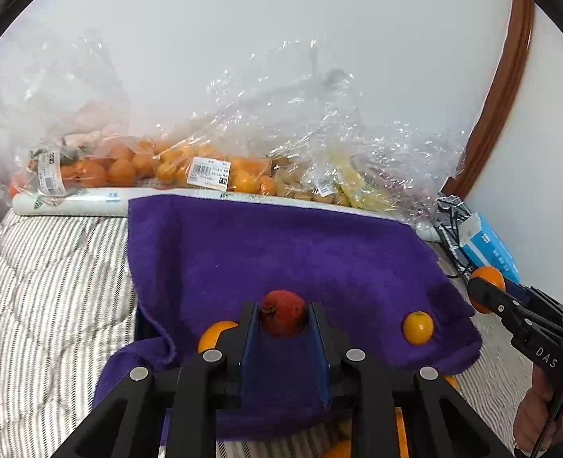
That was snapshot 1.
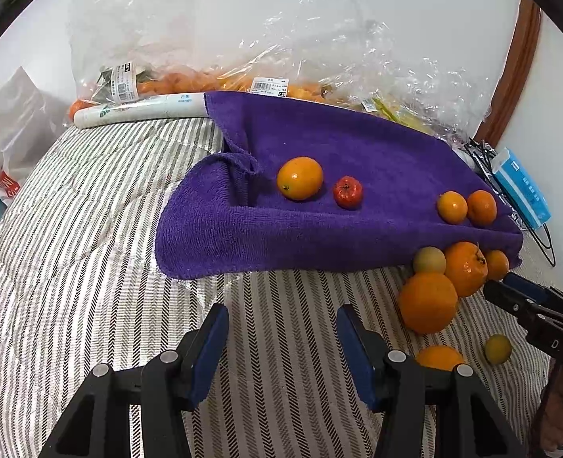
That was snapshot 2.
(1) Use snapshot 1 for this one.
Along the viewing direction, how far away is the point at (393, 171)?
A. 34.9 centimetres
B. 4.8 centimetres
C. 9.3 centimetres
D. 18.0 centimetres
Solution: A. 34.9 centimetres
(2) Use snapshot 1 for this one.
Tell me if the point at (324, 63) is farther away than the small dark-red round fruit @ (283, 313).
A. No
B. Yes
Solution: B. Yes
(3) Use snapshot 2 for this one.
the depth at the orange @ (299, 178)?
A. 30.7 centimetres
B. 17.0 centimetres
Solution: B. 17.0 centimetres
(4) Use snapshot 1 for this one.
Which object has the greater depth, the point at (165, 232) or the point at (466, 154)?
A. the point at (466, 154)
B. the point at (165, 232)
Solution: A. the point at (466, 154)
